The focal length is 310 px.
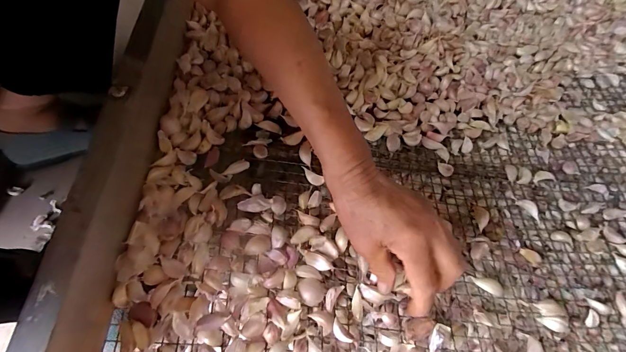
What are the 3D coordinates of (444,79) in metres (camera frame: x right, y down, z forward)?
(0.198, -0.146, 0.471)

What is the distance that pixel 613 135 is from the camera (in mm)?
438

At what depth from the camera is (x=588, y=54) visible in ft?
1.690

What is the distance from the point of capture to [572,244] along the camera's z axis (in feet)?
1.227

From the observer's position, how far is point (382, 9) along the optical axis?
0.489 metres

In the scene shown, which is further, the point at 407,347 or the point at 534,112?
the point at 534,112

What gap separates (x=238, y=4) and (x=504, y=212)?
0.378 m

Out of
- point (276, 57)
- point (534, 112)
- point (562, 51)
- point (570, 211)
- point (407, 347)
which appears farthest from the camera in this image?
point (562, 51)

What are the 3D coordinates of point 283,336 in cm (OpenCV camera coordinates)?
(-2.7, 14.7, 28.6)

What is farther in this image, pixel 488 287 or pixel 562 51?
pixel 562 51

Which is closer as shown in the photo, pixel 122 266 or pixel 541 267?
pixel 122 266

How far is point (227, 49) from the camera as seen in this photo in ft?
1.440

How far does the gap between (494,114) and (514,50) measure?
4.65 inches

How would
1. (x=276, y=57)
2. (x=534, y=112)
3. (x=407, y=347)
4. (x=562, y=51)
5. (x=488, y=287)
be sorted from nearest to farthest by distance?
1. (x=276, y=57)
2. (x=407, y=347)
3. (x=488, y=287)
4. (x=534, y=112)
5. (x=562, y=51)

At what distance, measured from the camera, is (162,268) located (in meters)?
0.302

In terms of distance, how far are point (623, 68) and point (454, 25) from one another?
296mm

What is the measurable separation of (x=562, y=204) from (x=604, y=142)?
14.0cm

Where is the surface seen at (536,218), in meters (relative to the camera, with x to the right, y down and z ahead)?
(0.274, 0.053, 0.384)

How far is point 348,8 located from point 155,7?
27.8cm

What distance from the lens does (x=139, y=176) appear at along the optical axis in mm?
335

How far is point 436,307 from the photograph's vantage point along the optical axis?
1.142 ft

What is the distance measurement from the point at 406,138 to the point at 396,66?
11.6cm

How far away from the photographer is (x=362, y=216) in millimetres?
261
